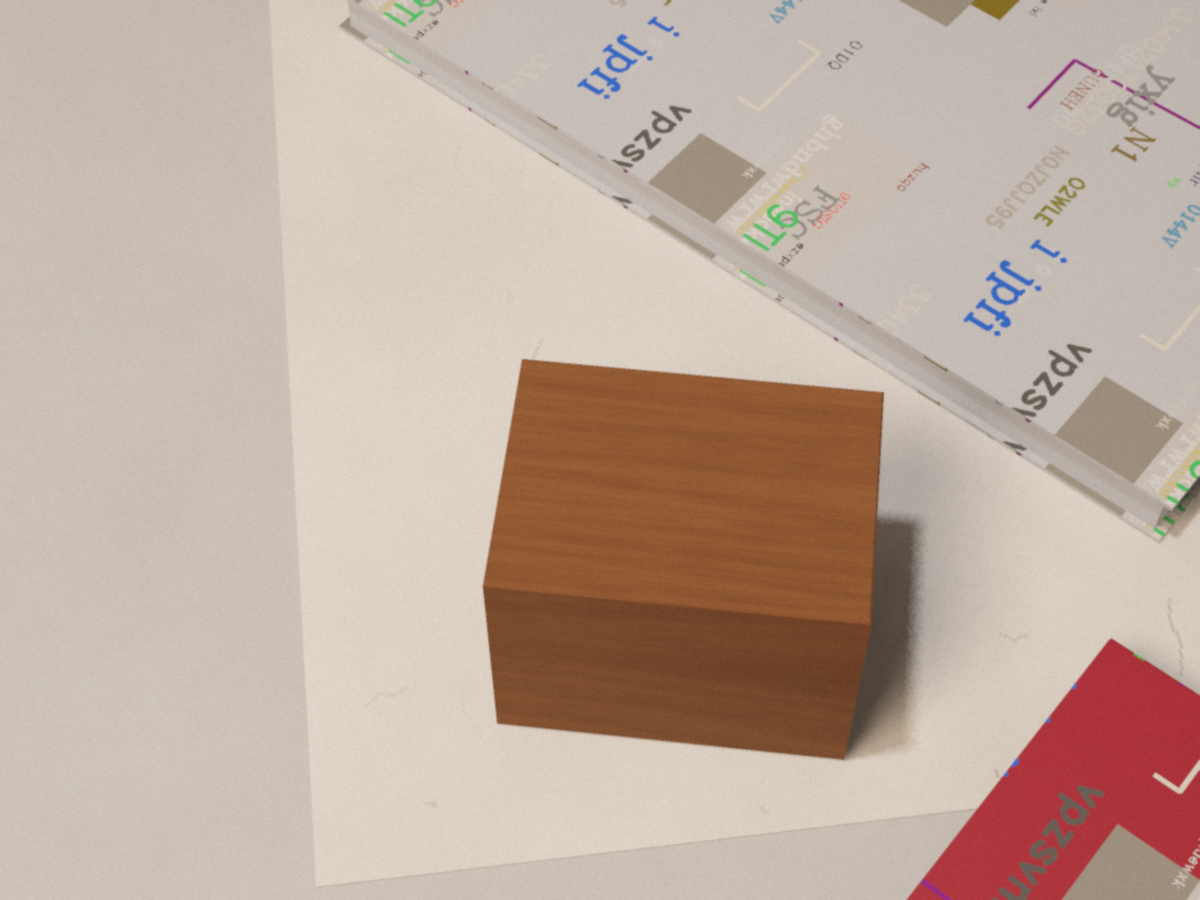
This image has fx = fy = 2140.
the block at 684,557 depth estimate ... 31.5 centimetres
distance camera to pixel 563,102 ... 41.2 centimetres
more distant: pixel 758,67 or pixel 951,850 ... pixel 758,67
